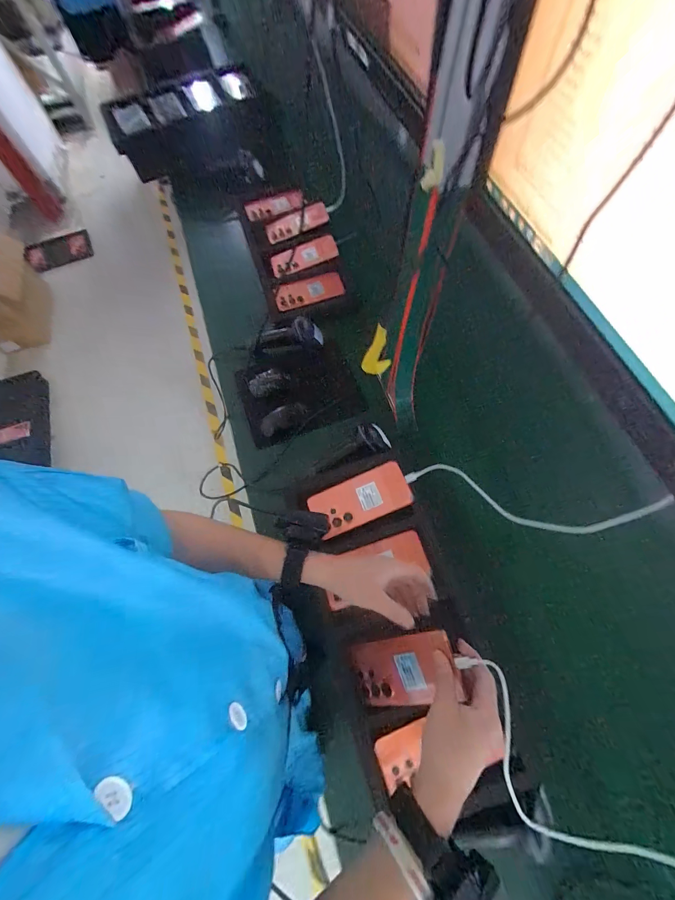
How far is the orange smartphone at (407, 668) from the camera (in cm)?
43.2
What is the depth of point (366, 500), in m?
0.549
